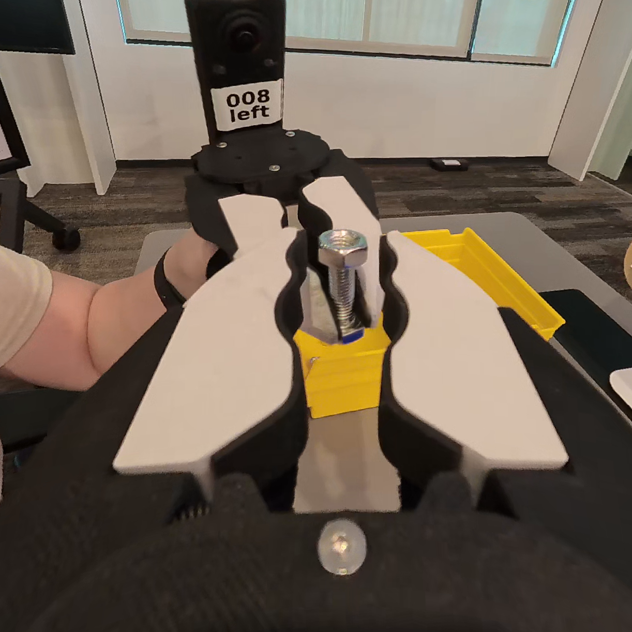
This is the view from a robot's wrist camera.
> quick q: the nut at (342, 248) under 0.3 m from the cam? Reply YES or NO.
YES
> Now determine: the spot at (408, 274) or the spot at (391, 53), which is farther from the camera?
The spot at (391, 53)
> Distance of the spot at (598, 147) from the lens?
3.039 m
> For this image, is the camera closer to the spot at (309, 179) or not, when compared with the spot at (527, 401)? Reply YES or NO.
NO
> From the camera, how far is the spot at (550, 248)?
0.750 m
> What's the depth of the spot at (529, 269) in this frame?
0.693 m
